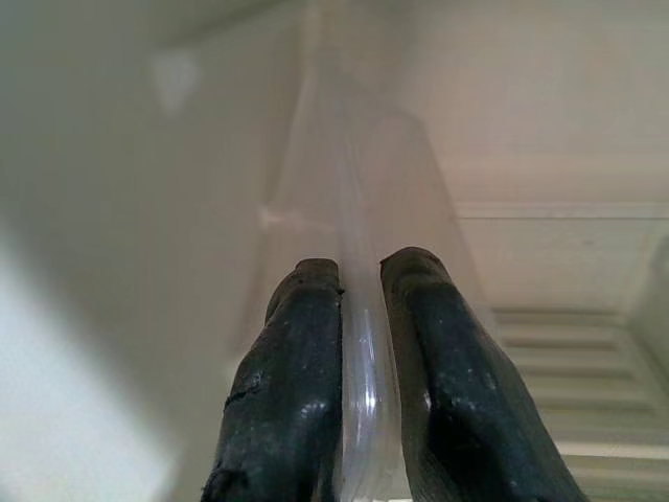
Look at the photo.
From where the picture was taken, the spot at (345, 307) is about 8.2 cm away.
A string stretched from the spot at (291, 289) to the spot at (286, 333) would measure 1.2 cm.
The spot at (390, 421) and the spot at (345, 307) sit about 2.2 cm from each other.
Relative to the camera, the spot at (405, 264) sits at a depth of 8.7 cm.
